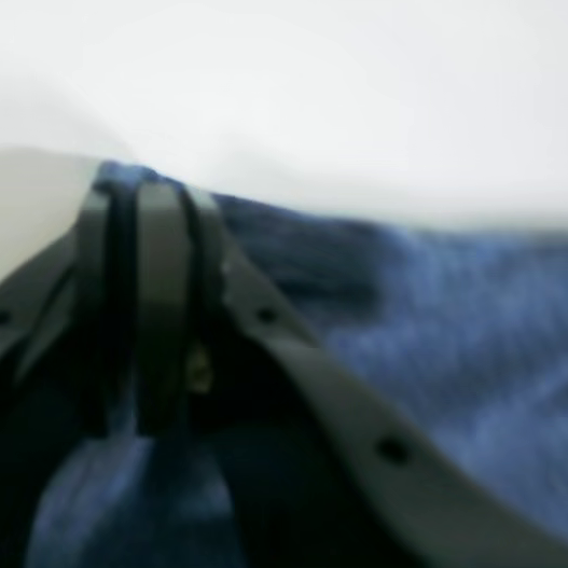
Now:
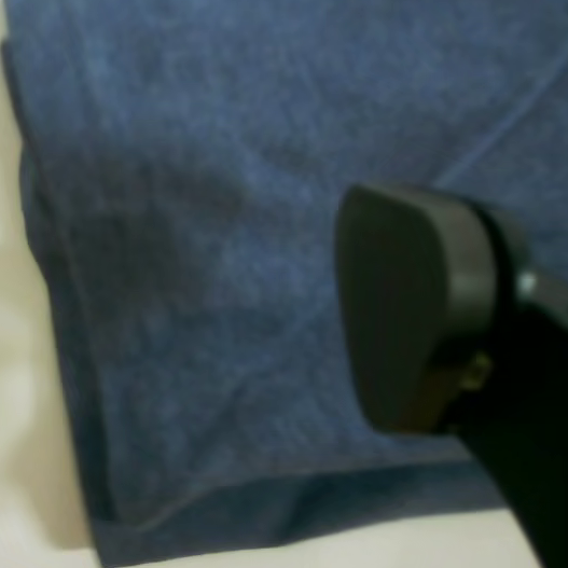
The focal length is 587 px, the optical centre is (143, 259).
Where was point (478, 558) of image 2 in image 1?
out of view
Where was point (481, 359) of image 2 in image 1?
on the gripper
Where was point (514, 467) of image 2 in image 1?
on the gripper
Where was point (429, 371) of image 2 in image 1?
on the gripper
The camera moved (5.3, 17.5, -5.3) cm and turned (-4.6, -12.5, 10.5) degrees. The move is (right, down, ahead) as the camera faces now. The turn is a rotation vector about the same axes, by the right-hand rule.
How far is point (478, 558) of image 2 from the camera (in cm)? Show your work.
In image 1: out of view, so can't triangulate
Estimated depth: about 17.8 cm
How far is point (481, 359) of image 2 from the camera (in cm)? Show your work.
In image 1: it moves with the camera, so can't triangulate
Estimated depth: about 7.2 cm
